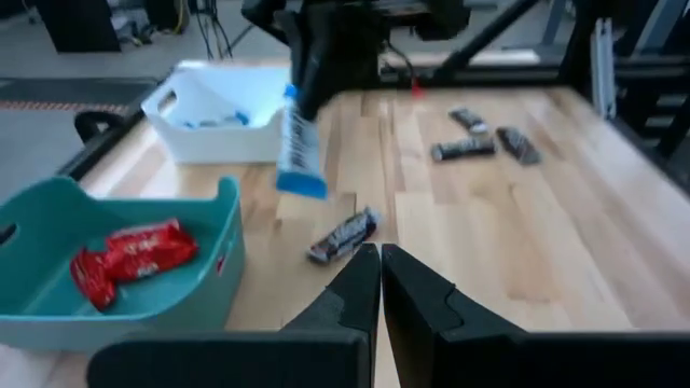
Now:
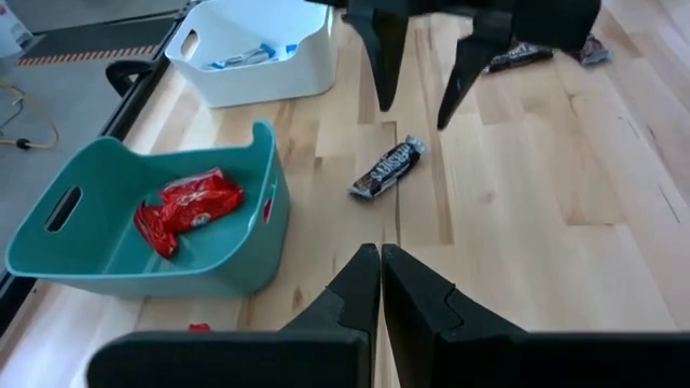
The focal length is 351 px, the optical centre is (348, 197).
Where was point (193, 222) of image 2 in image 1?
[138, 272]
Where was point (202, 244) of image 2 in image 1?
[142, 296]
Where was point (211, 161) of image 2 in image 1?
[170, 211]
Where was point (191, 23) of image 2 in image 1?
[172, 85]
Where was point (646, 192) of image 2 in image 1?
[575, 274]
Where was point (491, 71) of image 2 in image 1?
[443, 159]
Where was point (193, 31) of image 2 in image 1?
[173, 93]
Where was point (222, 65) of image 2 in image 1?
[196, 125]
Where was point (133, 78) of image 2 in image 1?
[101, 127]
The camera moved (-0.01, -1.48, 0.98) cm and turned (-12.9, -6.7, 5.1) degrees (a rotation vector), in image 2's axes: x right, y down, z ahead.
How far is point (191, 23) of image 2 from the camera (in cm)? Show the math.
In image 1: (172, 85)
Lens distortion: small
Corrected for the turn = (172, 85) rotated by (12.9, 6.7, -5.1) degrees = (194, 15)
Parallax in y = 15 - 23 = -8 px, too small to triangulate
Depth by eye ≈ 46.0 cm
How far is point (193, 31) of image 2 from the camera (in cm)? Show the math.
In image 1: (173, 93)
Lens distortion: small
Corrected for the turn = (173, 93) rotated by (12.9, 6.7, -5.1) degrees = (196, 23)
Parallax in y = 23 - 31 = -8 px, too small to triangulate
Depth by eye ≈ 48.0 cm
